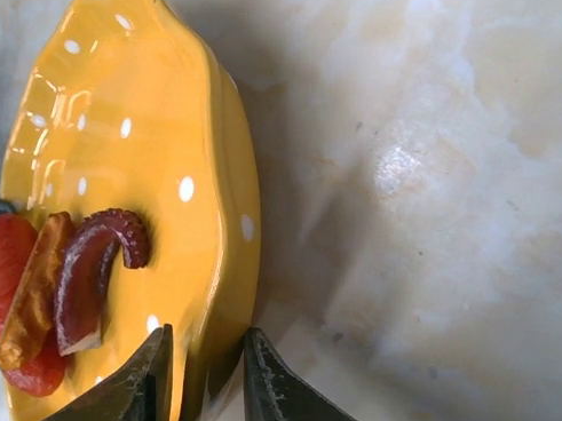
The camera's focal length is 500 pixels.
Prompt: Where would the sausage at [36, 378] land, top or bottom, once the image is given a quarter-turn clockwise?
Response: Top

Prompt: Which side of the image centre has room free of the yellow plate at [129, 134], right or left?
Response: Right

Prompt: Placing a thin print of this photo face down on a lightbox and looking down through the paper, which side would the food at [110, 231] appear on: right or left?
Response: Right

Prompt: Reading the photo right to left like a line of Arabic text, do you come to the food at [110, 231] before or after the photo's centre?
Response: After

